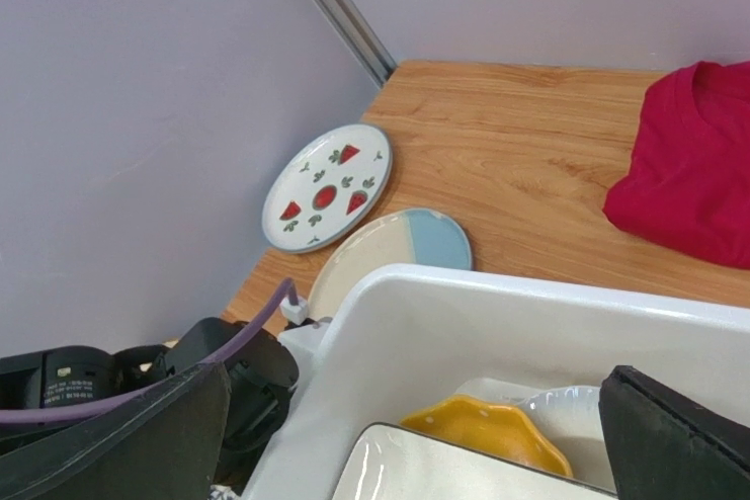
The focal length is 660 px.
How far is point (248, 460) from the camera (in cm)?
43.0
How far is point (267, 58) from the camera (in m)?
0.863
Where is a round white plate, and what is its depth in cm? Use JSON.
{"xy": [328, 185], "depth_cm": 86.7}
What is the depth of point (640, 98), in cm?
66.7
